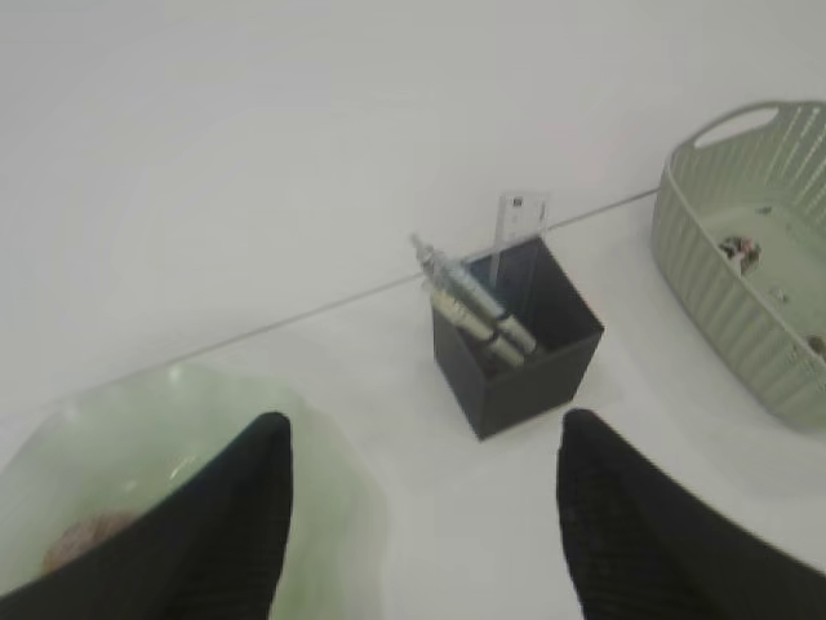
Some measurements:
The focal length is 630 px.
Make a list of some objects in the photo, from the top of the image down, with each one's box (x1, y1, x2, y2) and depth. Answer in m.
green plastic basket: [652, 102, 826, 426]; 0.492 m
clear plastic ruler: [489, 191, 551, 288]; 0.355 m
white pen: [410, 235, 538, 355]; 0.335 m
black pen holder: [432, 238, 604, 439]; 0.344 m
white pen: [430, 287, 524, 367]; 0.332 m
light green bowl: [0, 364, 385, 620]; 0.399 m

